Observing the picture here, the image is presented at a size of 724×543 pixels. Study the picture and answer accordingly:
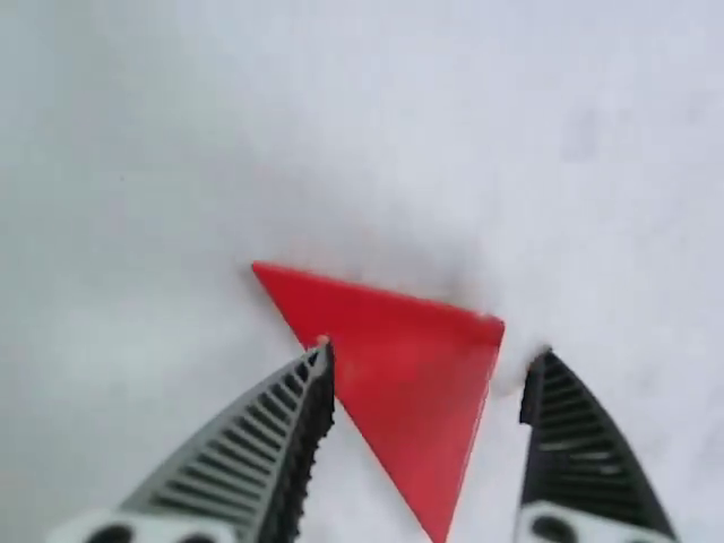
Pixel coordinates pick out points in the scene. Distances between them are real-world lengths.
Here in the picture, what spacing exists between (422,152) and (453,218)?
19 mm

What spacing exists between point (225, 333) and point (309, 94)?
6.7cm

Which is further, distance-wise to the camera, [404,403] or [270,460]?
[404,403]

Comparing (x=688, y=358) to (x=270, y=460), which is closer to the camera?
(x=270, y=460)

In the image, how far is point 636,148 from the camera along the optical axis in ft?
0.422

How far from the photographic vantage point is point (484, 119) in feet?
0.419

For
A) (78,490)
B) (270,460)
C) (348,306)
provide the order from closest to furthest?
(270,460) → (348,306) → (78,490)

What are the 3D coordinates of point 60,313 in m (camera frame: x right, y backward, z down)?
(-0.083, -0.141, 0.012)

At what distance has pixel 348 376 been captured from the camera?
13.2 centimetres

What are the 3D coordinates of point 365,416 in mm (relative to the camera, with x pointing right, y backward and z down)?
(1, -134, 38)

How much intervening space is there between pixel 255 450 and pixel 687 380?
0.119 metres

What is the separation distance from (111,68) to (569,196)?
0.120 m

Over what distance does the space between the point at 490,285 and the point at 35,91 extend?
0.418 ft

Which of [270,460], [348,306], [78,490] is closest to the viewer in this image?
[270,460]

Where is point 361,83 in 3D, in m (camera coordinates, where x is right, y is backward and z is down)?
(0.000, -0.127, -0.047)

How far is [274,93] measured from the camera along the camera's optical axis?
128mm

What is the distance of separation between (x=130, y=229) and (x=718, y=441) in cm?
17.3

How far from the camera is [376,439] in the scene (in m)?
0.135

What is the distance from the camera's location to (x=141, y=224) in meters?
0.136

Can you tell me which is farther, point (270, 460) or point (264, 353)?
point (264, 353)

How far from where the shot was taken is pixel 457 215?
133 mm

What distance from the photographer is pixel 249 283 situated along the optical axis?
138mm

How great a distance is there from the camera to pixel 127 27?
12.6 centimetres
